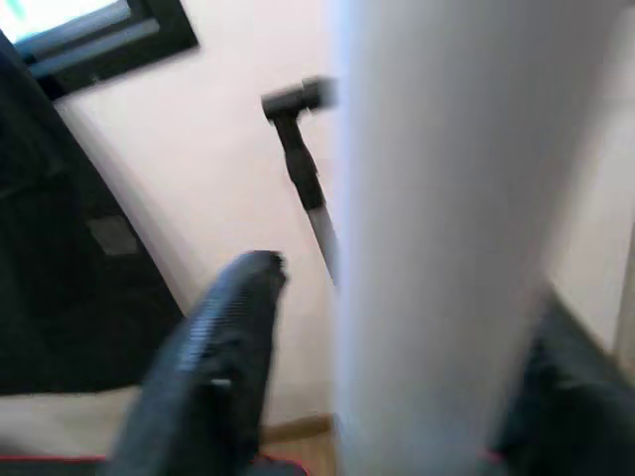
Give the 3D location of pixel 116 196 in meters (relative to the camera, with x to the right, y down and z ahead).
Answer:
(-0.281, -0.051, 0.560)

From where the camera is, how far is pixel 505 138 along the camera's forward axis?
0.05 meters

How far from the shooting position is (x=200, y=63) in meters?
0.48

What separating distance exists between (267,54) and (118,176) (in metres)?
0.26

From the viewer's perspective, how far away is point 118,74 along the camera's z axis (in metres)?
0.49

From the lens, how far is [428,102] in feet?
0.16

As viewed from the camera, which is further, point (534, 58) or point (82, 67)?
point (82, 67)

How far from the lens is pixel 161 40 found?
0.47 meters

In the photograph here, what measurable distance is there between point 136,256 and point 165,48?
29.3 cm

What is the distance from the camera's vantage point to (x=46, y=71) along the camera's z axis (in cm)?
49.0

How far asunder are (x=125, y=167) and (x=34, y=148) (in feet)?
0.34

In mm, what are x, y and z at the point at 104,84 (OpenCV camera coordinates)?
(-262, -183, 491)

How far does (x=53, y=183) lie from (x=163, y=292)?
0.21m

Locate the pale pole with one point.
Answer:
[447, 199]

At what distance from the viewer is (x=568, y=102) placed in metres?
0.05

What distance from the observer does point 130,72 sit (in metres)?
0.48

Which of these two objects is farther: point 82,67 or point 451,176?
point 82,67
